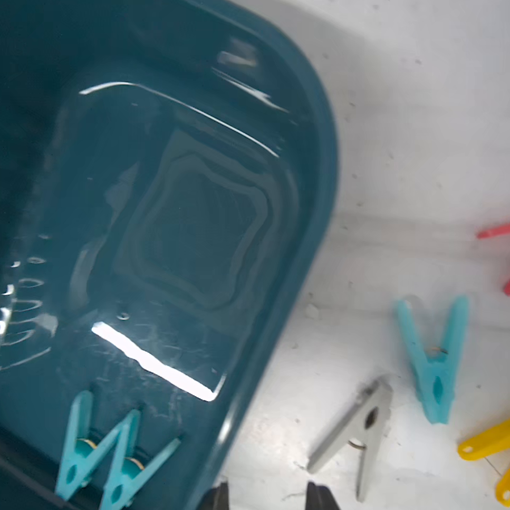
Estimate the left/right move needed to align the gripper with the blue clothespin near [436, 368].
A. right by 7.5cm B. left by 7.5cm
A.
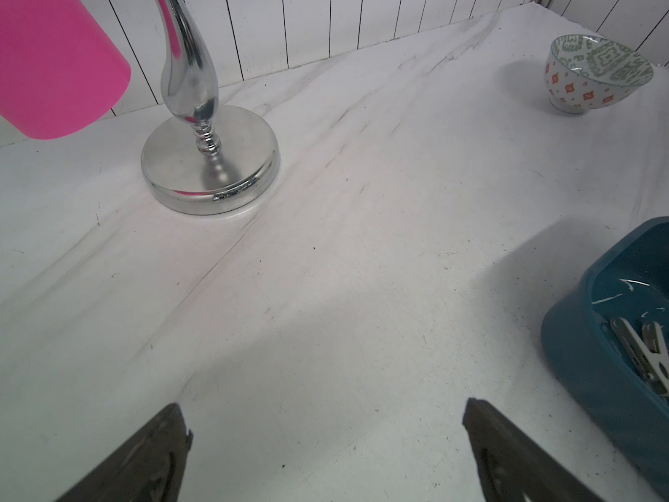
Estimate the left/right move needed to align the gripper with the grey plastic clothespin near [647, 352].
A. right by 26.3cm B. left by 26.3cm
A.
